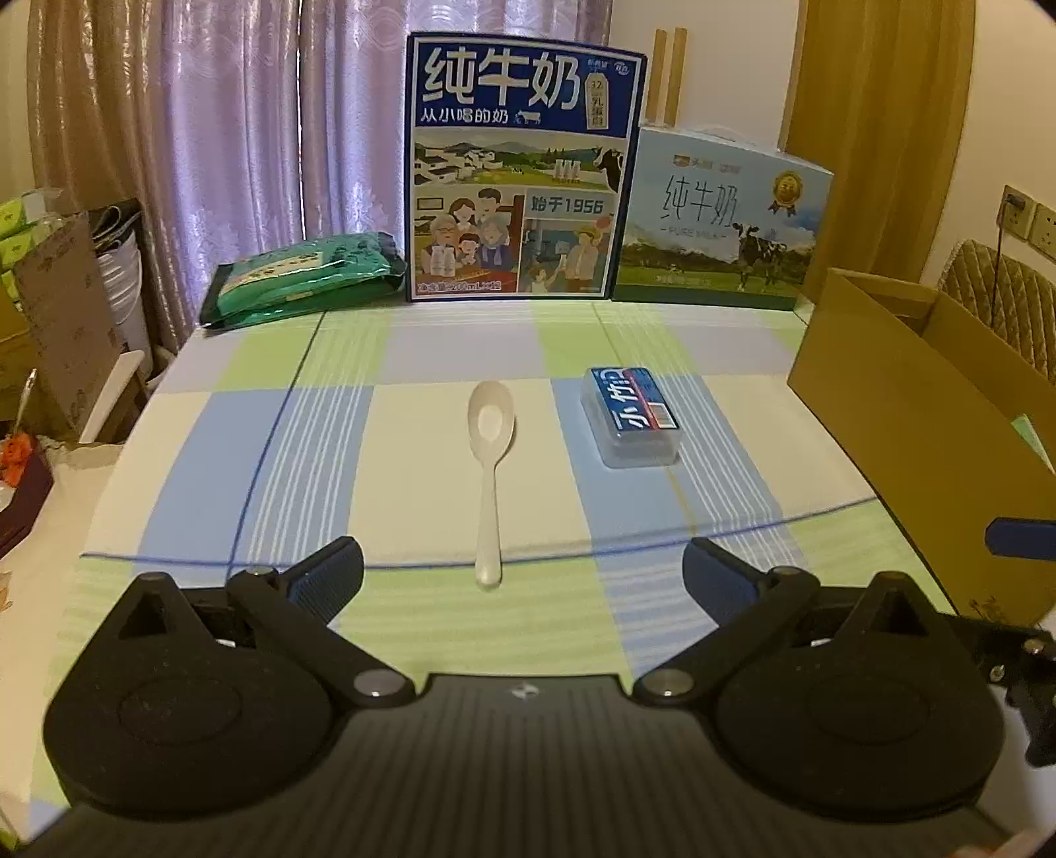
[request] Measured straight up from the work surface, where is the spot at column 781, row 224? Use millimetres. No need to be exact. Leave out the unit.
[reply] 120
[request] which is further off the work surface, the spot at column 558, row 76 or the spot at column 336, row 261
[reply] spot at column 558, row 76
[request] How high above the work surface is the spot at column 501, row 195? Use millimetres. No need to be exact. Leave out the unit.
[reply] 115
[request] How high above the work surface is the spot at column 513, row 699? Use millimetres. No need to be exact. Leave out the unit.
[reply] 172
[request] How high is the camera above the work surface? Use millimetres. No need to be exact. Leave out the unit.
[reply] 237
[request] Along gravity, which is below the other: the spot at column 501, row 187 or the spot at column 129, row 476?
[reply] spot at column 129, row 476
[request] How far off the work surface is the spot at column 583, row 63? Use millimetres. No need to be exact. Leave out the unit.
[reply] 256
